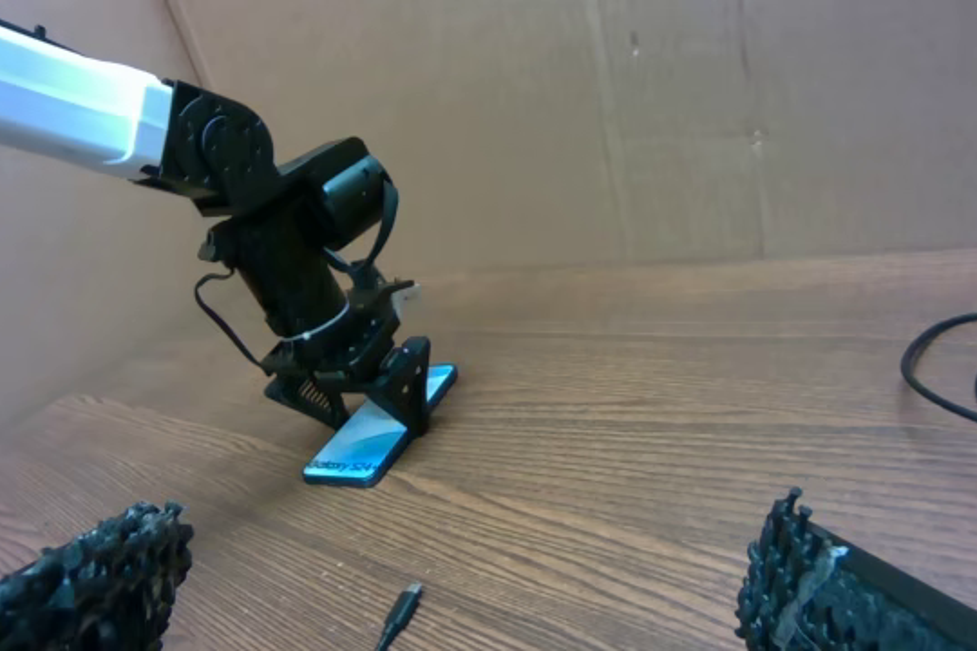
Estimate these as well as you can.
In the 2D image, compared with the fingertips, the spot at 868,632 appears lower.
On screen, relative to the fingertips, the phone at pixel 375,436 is higher.
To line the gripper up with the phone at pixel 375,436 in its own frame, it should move 84 millimetres to the left and 213 millimetres down.
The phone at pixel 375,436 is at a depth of 481 millimetres.
